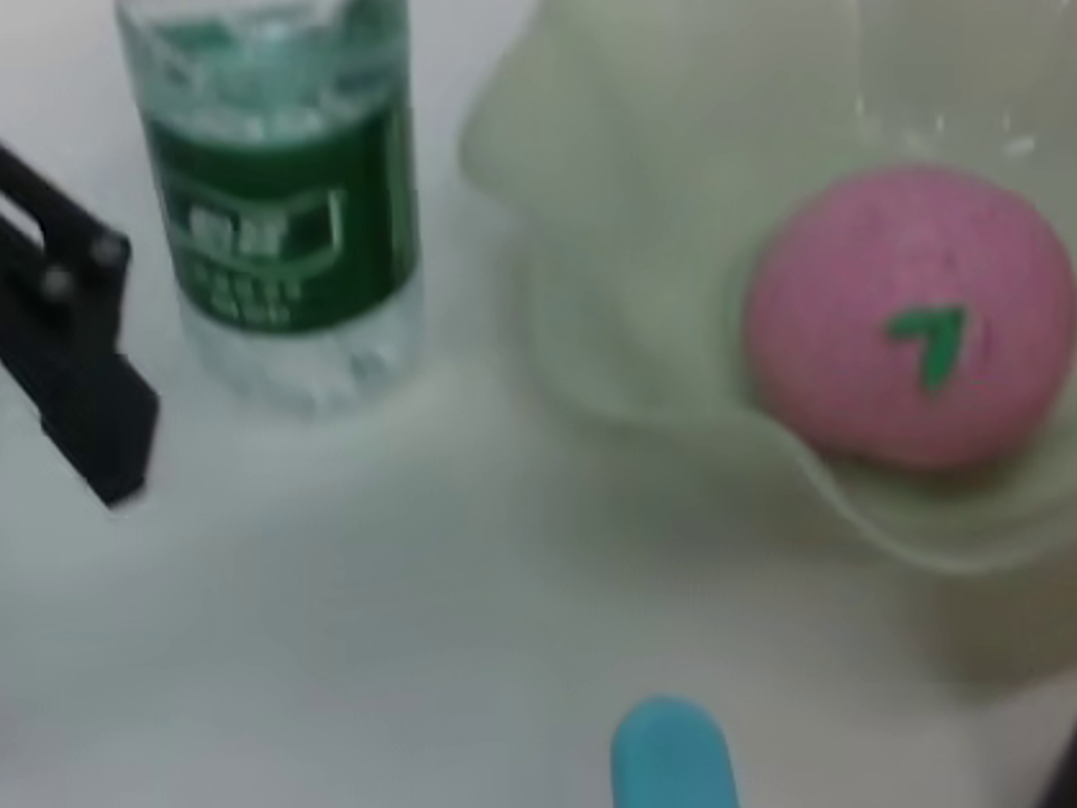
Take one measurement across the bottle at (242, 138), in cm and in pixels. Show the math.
Real size ≈ 5.6 cm
Edge pixels: (147, 144), (410, 130)
Apparent size = √((410 - 147)² + (144 - 130)²) = 263 px
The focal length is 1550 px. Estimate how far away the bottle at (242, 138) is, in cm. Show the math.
Distance = focal length × real size / apparent size = 1550 × 5.6 / 263 = 33.0 cm
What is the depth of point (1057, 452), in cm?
34.4
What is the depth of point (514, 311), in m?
0.394
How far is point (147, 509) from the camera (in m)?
0.362
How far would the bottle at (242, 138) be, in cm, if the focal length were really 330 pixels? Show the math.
Distance = focal length × real size / apparent size = 330 × 5.6 / 263 = 7.0 cm
